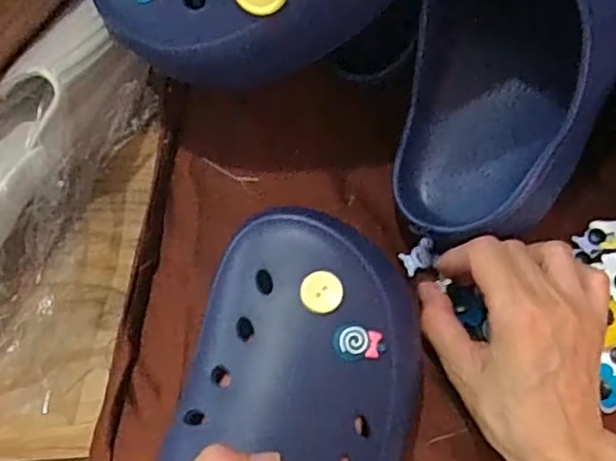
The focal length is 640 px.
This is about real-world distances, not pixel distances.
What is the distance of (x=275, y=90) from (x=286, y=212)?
0.140 metres

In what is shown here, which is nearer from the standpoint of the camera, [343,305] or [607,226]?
[343,305]

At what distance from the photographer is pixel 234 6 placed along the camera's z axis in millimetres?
320

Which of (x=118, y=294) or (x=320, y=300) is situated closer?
(x=320, y=300)

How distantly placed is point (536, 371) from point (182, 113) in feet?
0.915

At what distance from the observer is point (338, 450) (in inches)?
11.77

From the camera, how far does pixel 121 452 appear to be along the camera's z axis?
0.368 metres

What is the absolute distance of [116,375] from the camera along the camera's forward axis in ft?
1.218

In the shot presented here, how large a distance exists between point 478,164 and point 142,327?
0.744 feet

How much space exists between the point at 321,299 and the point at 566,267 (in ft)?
0.462

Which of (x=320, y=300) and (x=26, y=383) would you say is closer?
(x=320, y=300)

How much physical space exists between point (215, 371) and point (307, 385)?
0.147ft

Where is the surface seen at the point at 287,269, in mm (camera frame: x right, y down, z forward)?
(-10, 19, 315)

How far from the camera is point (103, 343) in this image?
0.389 metres

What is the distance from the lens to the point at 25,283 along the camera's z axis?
0.392 m

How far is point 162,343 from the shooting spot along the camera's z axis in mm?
387

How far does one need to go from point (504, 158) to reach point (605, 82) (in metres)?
0.068

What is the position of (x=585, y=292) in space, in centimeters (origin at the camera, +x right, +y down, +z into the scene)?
(15.0, 3.4, 34.4)

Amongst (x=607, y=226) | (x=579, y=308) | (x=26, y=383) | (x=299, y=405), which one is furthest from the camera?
(x=607, y=226)

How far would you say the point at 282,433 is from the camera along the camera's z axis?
11.59 inches

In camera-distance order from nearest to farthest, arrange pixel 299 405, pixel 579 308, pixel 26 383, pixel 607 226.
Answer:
pixel 299 405
pixel 579 308
pixel 26 383
pixel 607 226

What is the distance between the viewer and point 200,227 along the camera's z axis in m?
0.415

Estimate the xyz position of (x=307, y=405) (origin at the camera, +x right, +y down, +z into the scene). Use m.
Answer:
(0.000, 0.083, 0.299)
